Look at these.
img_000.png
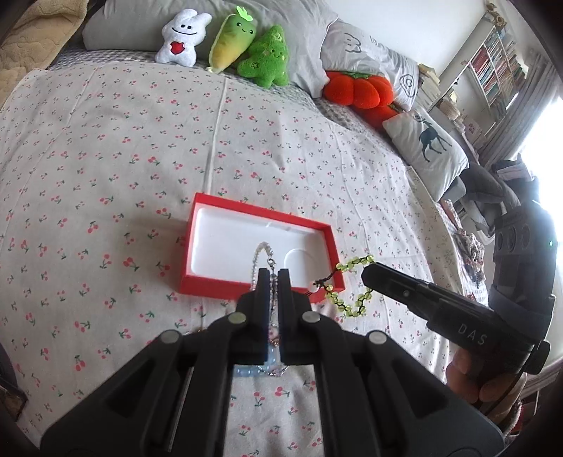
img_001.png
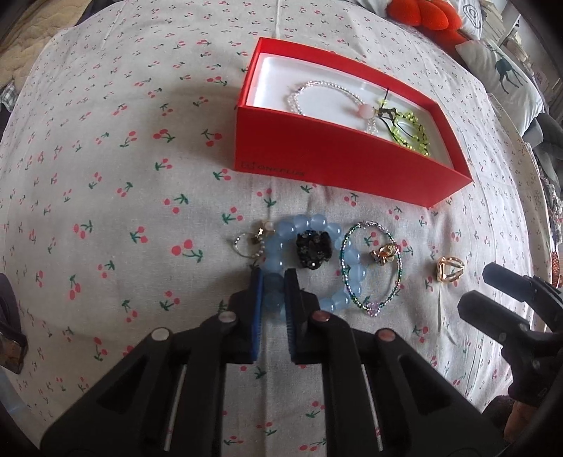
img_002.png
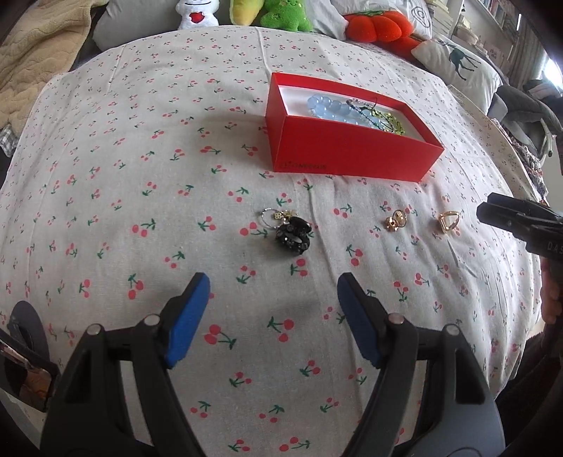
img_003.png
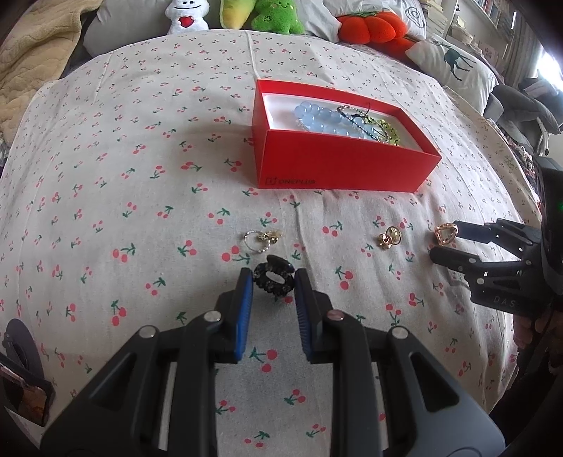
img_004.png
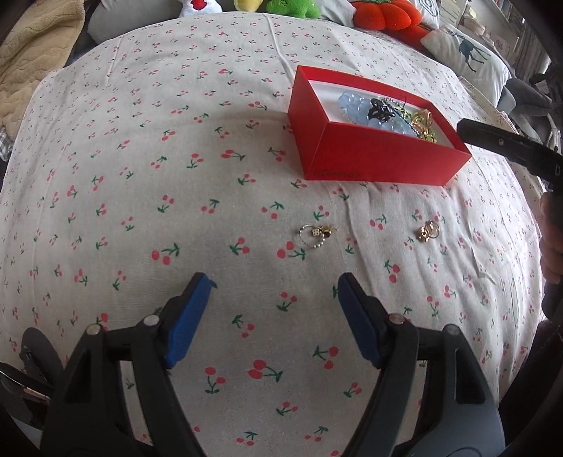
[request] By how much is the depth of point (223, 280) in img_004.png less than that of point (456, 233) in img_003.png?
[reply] 37 millimeters
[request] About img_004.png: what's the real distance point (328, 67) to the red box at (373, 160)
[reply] 202 millimeters
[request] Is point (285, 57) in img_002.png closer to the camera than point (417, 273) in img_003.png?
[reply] no
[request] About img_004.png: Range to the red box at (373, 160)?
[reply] 148 millimeters
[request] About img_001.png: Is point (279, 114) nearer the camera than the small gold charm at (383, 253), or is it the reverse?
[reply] point (279, 114)
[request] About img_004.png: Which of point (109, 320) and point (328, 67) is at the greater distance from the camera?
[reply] point (328, 67)
